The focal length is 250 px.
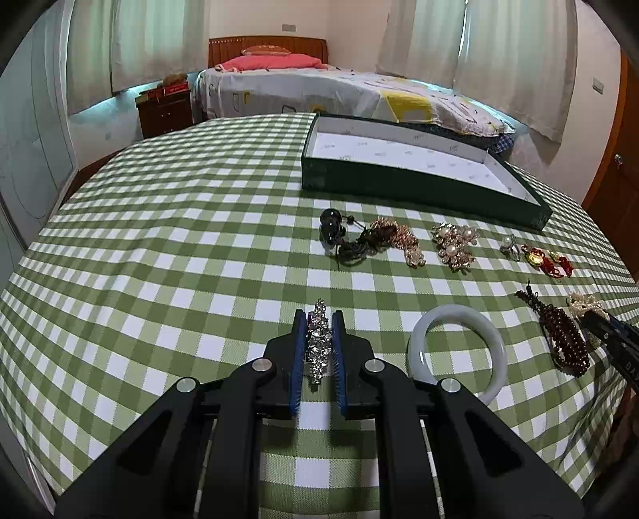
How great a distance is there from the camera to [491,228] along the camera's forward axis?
0.22 meters

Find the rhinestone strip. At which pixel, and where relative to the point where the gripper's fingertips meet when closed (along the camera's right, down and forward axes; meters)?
(317, 339), offset (-0.001, 0.006, -0.011)

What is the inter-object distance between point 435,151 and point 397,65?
6.375 feet

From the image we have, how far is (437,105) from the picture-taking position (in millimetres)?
619

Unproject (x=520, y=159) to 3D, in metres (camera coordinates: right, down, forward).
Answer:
(1.424, -0.700, 1.204)

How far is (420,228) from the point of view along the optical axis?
0.678 feet

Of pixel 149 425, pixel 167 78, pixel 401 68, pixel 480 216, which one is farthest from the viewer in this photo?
pixel 401 68

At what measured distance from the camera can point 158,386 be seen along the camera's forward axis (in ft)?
0.32

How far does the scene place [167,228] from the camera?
18.3 centimetres

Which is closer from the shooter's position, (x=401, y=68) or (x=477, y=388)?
(x=477, y=388)

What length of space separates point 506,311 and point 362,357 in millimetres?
143

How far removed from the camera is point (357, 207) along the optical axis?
0.22 metres

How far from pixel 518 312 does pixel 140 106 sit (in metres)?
2.23

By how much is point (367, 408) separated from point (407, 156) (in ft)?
1.16

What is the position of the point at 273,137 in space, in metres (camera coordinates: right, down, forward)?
(-0.073, -0.190, 0.351)

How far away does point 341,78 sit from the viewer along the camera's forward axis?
61.0 cm

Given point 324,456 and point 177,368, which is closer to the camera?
point 324,456

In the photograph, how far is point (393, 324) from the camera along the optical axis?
0.452 ft
